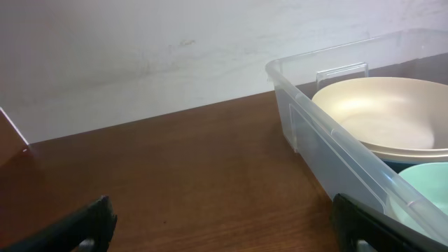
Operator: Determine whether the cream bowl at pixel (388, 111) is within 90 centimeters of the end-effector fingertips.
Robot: Yep
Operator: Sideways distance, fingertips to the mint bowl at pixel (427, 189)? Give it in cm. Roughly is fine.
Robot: For the mint bowl at pixel (427, 189): 20 centimeters right.
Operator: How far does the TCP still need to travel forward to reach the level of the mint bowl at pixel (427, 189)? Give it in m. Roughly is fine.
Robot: Approx. 0.10 meters.
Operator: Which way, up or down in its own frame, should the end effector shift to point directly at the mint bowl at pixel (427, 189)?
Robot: In the gripper frame, pointing straight at the mint bowl at pixel (427, 189) requires the gripper to move down.
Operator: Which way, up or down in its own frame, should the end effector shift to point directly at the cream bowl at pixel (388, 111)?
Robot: To aim directly at the cream bowl at pixel (388, 111), the end effector must shift, in its own frame, down.
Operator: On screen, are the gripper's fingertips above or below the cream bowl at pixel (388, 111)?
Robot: In the picture, the gripper's fingertips are below the cream bowl at pixel (388, 111).
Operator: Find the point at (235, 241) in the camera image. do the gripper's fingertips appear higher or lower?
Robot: The gripper's fingertips are higher in the camera image.
